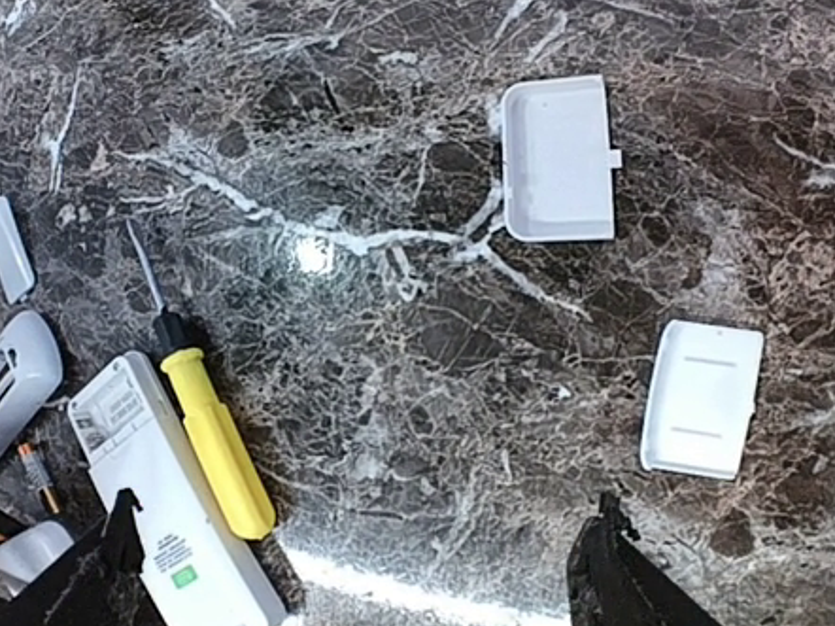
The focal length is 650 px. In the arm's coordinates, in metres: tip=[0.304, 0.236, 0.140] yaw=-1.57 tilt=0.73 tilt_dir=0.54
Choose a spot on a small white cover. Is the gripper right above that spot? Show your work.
Small white cover: at (707, 364)
Where the gripper would land: (512, 434)
Error right in the picture ≈ 0.066 m
Error up in the picture ≈ 0.022 m
Picture right, in the arm's axes = (cos(yaw), sin(yaw)) = (cos(-1.57), sin(-1.57)) = (0.001, -1.000)
Picture up, in the arm's axes = (-sin(yaw), cos(yaw)) = (1.000, 0.001)
Move = error right × picture right + error up × picture up = 0.066 × (0.001, -1.000) + 0.022 × (1.000, 0.001) = (0.022, -0.066) m
Goal = tip + move = (0.304, 0.236) + (0.022, -0.066) = (0.326, 0.170) m
Distance to move = √(0.022² + (-0.066)²) = 0.070 m
Lined up (within 0.02 m)? 0.070 ≥ 0.02, so no
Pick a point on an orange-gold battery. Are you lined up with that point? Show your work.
Orange-gold battery: at (33, 462)
Where the gripper would land: (512, 434)
Error right in the picture ≈ -0.244 m
Error up in the picture ≈ -0.037 m
Picture right, in the arm's axes = (cos(yaw), sin(yaw)) = (cos(-1.57), sin(-1.57)) = (0.001, -1.000)
Picture up, in the arm's axes = (-sin(yaw), cos(yaw)) = (1.000, 0.001)
Move = error right × picture right + error up × picture up = -0.244 × (0.001, -1.000) + (-0.037) × (1.000, 0.001) = (-0.037, 0.244) m
Goal = tip + move = (0.304, 0.236) + (-0.037, 0.244) = (0.267, 0.480) m
Distance to move = √((-0.037)² + 0.244²) = 0.247 m
Lined up (within 0.02 m)? 0.247 ≥ 0.02, so no
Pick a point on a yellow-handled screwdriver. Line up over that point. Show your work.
Yellow-handled screwdriver: at (229, 471)
Where the gripper would land: (512, 434)
Error right in the picture ≈ -0.107 m
Error up in the picture ≈ -0.019 m
Picture right, in the arm's axes = (cos(yaw), sin(yaw)) = (cos(-1.57), sin(-1.57)) = (0.001, -1.000)
Picture up, in the arm's axes = (-sin(yaw), cos(yaw)) = (1.000, 0.001)
Move = error right × picture right + error up × picture up = -0.107 × (0.001, -1.000) + (-0.019) × (1.000, 0.001) = (-0.019, 0.107) m
Goal = tip + move = (0.304, 0.236) + (-0.019, 0.107) = (0.285, 0.343) m
Distance to move = √((-0.019)² + 0.107²) = 0.109 m
Lined up to begin with (within 0.02 m)? 0.109 ≥ 0.02, so no
